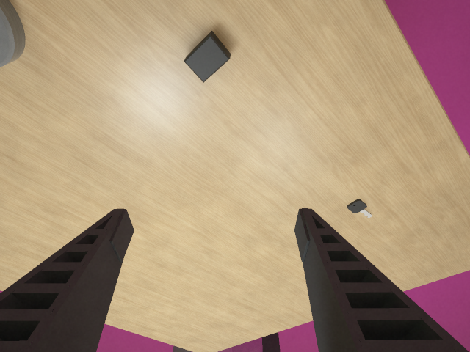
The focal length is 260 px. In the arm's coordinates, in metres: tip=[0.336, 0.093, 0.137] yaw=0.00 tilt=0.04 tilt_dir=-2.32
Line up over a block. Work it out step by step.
Block: pixel (208, 56)
Where the gripper would land: (230, 68)
Offset right in the picture ~ -0.022 m
Offset up in the picture ~ 0.017 m
Picture right, in the arm's axes = (cos(yaw), sin(yaw)) = (cos(0.00), sin(0.00)) = (1.000, 0.000)
Picture up, in the arm's axes = (-sin(yaw), cos(yaw)) = (0.000, 1.000)
Move = offset right * picture right + offset up * picture up = -0.022 * (1.000, 0.000) + 0.017 * (0.000, 1.000) = (-0.022, 0.017) m
New position = tip + move = (0.336, 0.093) + (-0.022, 0.017) = (0.314, 0.110) m
Length of the move = sqrt((-0.022)**2 + 0.017**2) = 0.028 m
Lined up already (within 0.02 m)? 0.028 >= 0.02, so no
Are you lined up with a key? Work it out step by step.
Key: pixel (358, 207)
Where the gripper would land: (230, 68)
Offset right in the picture ~ 0.206 m
Offset up in the picture ~ -0.220 m
Picture right, in the arm's axes = (cos(yaw), sin(yaw)) = (cos(0.00), sin(0.00)) = (1.000, 0.000)
Picture up, in the arm's axes = (-sin(yaw), cos(yaw)) = (0.000, 1.000)
Move = offset right * picture right + offset up * picture up = 0.206 * (1.000, 0.000) + (-0.220) * (0.000, 1.000) = (0.206, -0.220) m
New position = tip + move = (0.336, 0.093) + (0.206, -0.220) = (0.542, -0.127) m
Length of the move = sqrt(0.206**2 + (-0.220)**2) = 0.301 m
Lined up (within 0.02 m)? 0.301 >= 0.02, so no
